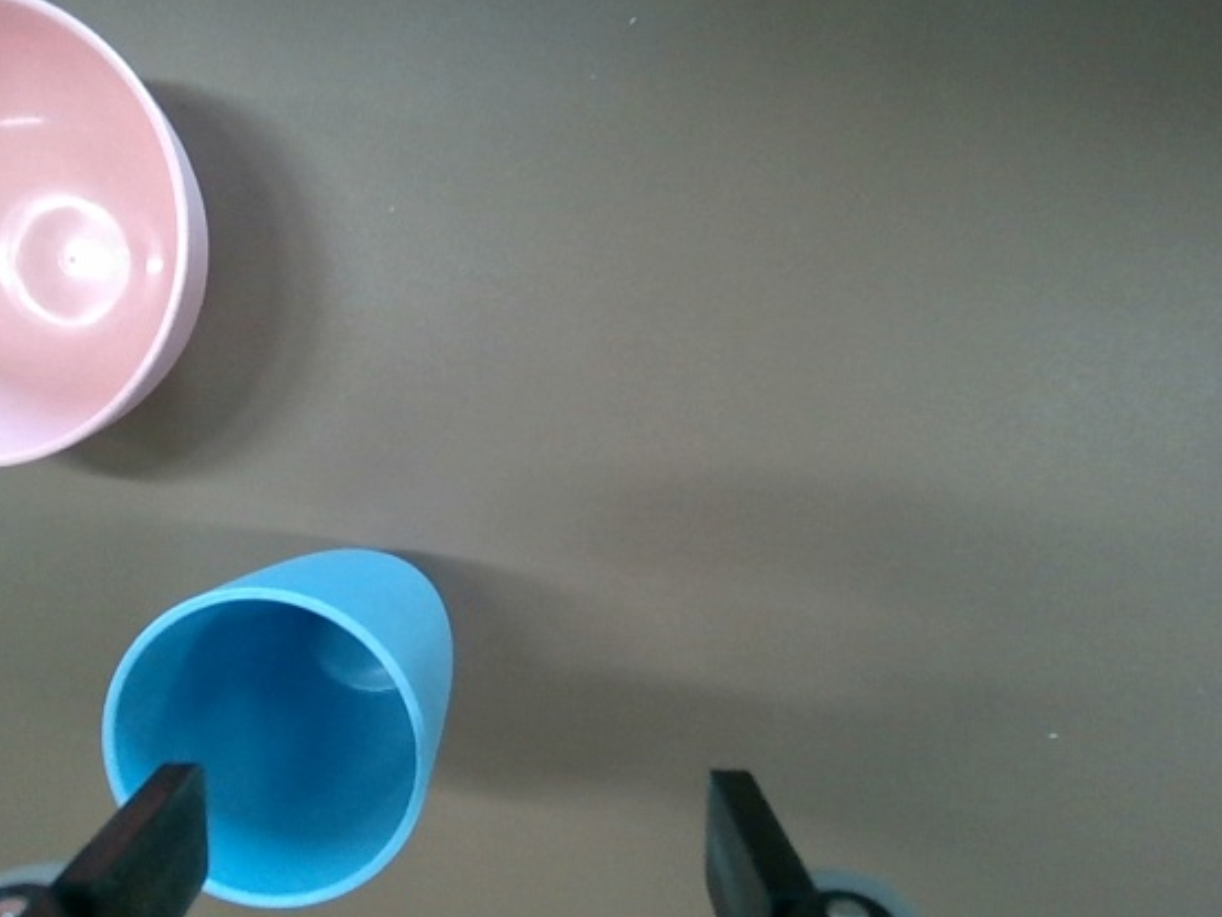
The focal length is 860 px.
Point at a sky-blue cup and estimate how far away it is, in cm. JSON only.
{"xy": [297, 679], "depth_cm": 29.2}
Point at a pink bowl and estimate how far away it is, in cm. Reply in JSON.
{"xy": [7, 215], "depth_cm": 28.4}
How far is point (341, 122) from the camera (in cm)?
28.5
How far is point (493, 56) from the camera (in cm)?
27.9
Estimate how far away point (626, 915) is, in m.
0.312
